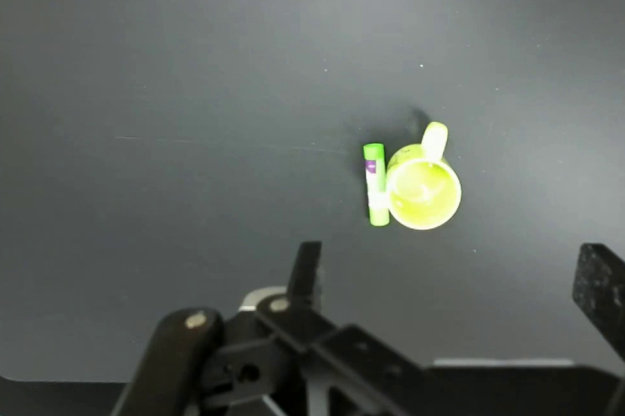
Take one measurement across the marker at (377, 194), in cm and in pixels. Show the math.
Actual size ≈ 11.3 cm
Edges: (372, 142), (380, 225)
Size in the image = √((380 - 372)² + (225 - 142)²) = 83 px
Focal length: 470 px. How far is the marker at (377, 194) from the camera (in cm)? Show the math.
Depth = focal length × actual size / size in the image = 470 × 11.3 / 83 = 64.0 cm
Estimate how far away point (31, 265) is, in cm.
70.4
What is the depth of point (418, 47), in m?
0.588
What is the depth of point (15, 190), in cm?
66.7
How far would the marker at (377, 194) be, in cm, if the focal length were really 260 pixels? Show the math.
Depth = focal length × actual size / size in the image = 260 × 11.3 / 83 = 35.4 cm
